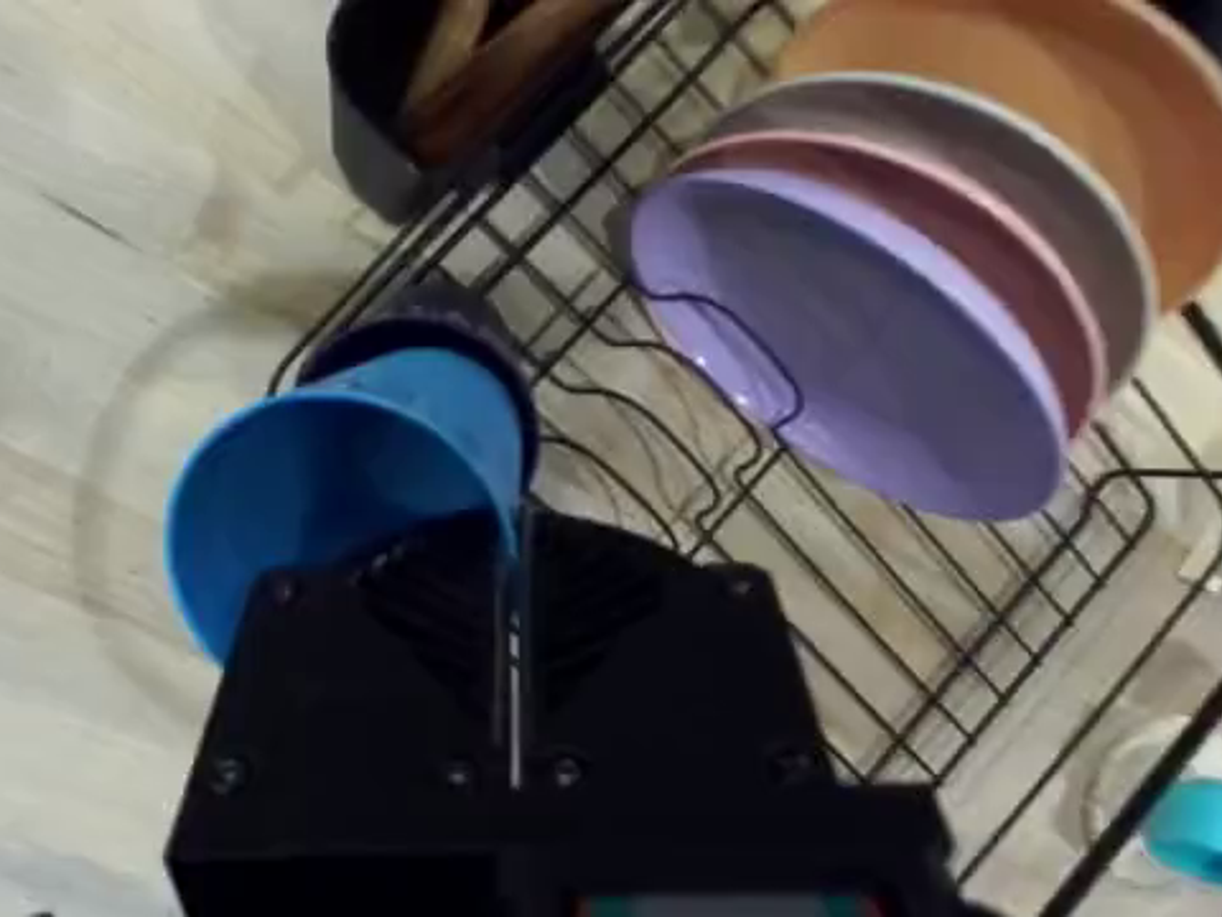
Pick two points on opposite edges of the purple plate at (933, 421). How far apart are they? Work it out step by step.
True span ≈ 17.7 cm
Opposite edges: (695, 173), (1032, 510)
Span in pixels = √((1032 - 695)² + (510 - 173)²) = 477 px
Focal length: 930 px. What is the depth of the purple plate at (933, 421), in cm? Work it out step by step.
Distance from the camera = focal length × true span / span in pixels = 930 × 17.7 / 477 = 34.5 cm
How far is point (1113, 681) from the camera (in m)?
0.562
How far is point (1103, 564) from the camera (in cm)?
55.1
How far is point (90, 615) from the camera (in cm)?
38.0
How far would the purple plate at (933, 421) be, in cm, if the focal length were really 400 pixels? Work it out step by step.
Distance from the camera = focal length × true span / span in pixels = 400 × 17.7 / 477 = 14.8 cm
